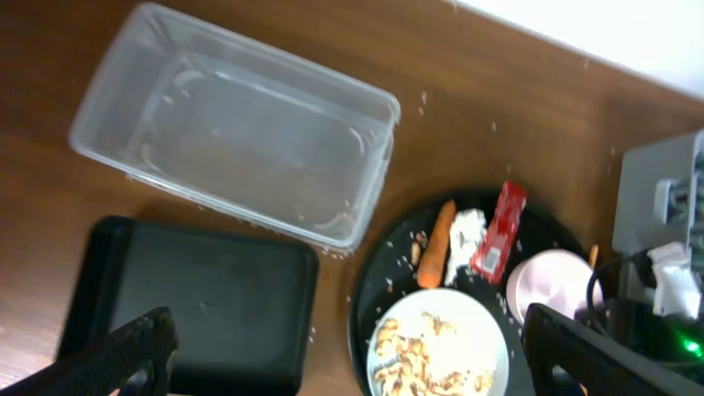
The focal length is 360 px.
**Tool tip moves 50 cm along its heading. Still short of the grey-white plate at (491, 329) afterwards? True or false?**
false

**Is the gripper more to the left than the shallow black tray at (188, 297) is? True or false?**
false

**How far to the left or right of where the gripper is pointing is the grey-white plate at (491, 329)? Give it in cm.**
18.4 right

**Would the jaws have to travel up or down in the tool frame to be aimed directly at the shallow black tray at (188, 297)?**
down

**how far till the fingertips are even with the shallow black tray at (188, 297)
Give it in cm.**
27.2

